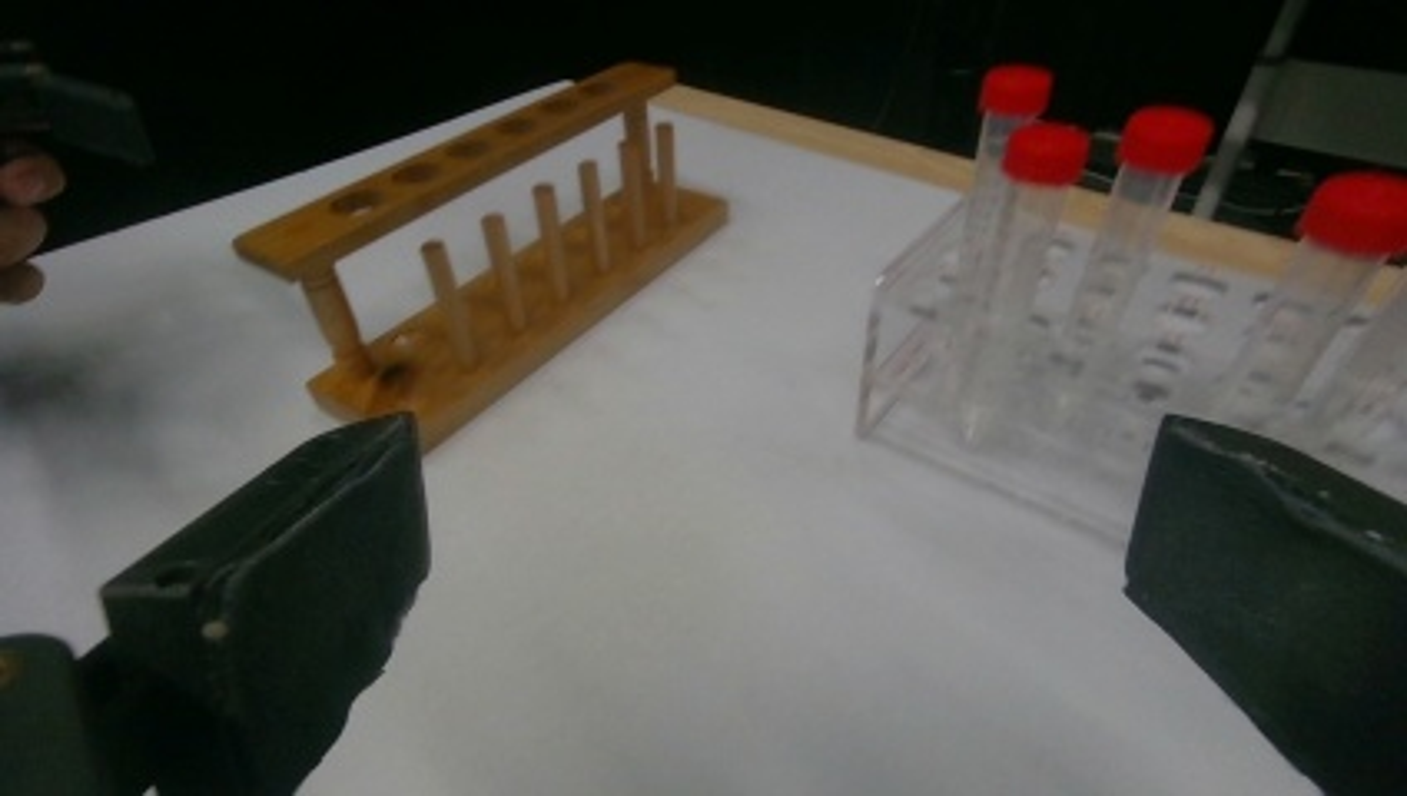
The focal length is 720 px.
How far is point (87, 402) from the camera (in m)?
0.330
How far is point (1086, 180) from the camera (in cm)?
182.2
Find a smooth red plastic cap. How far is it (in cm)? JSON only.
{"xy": [1046, 147], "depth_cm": 19.3}
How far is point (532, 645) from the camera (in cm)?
22.7
